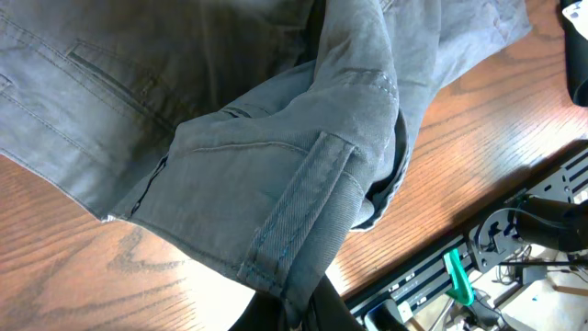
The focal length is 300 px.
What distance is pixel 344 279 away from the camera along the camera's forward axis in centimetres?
36.6

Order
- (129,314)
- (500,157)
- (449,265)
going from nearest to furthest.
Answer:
(129,314)
(449,265)
(500,157)

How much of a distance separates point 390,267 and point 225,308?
21.1 cm

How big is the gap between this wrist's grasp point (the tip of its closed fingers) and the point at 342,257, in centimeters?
28.5

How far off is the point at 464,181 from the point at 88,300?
18.37 inches

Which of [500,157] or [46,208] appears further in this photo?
[500,157]

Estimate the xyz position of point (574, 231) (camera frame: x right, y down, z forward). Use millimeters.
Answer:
(319, 75, 339)

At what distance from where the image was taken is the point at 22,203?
26.0 centimetres

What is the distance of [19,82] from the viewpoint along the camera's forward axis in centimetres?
25.3

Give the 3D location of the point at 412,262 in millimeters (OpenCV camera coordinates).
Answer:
(151, 125, 384)

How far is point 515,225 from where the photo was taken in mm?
408

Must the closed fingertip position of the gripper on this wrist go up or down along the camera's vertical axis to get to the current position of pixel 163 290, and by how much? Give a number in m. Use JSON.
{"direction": "down", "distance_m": 0.092}

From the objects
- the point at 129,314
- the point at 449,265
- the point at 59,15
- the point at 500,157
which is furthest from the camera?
the point at 500,157

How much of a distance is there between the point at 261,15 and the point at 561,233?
1.406ft

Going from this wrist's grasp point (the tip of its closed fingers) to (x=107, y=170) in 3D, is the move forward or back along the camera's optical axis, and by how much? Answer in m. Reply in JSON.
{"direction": "forward", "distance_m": 0.182}

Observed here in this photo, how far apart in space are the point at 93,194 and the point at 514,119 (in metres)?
0.549

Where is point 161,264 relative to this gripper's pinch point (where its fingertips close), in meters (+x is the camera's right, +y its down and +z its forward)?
(-0.135, 0.065, 0.204)

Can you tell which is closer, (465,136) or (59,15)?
(59,15)

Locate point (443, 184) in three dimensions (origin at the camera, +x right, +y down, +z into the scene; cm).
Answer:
(20.1, 2.5, 40.5)

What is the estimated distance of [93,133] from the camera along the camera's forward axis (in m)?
0.272

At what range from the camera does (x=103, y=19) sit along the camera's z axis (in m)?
0.270

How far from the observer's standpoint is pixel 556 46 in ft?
1.503

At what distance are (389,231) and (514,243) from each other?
0.189 m

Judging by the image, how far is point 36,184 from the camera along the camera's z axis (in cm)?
26.2

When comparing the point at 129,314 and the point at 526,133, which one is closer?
the point at 129,314

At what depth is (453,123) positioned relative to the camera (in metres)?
0.404
